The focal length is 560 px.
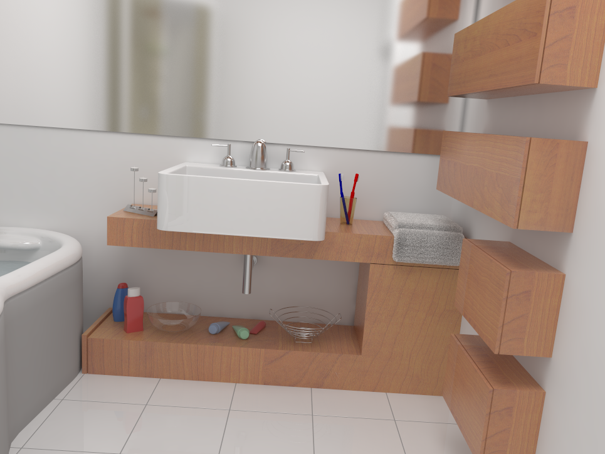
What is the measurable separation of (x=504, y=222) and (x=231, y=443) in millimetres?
1223

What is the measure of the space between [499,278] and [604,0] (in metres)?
0.76

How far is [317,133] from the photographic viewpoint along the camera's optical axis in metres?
2.59

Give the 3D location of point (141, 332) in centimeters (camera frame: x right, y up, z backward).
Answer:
(-73, -48, -250)

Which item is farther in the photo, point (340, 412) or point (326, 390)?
point (326, 390)

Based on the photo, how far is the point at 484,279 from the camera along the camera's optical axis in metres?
1.69

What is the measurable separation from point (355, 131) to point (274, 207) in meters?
0.70

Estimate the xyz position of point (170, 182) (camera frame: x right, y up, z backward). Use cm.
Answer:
(-50, 17, -209)

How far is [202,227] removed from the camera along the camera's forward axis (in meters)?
2.13

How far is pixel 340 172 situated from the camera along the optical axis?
104 inches

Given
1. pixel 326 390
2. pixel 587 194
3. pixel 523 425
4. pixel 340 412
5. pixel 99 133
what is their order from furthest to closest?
pixel 99 133, pixel 326 390, pixel 340 412, pixel 523 425, pixel 587 194

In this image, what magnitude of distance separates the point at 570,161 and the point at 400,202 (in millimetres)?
1221

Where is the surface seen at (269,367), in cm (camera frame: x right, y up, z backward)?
(-14, -62, -244)

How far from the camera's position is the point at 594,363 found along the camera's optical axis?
4.44ft

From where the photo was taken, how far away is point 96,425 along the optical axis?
2.05 metres

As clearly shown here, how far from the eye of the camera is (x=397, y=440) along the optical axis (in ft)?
6.87

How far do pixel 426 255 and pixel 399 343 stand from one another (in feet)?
1.36

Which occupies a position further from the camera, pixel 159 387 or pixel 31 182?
pixel 31 182

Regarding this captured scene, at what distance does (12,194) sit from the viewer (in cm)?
265

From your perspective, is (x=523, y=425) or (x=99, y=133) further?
(x=99, y=133)

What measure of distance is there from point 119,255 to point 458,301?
64.4 inches

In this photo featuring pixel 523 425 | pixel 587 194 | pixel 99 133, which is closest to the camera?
pixel 587 194

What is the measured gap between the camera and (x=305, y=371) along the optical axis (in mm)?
2442
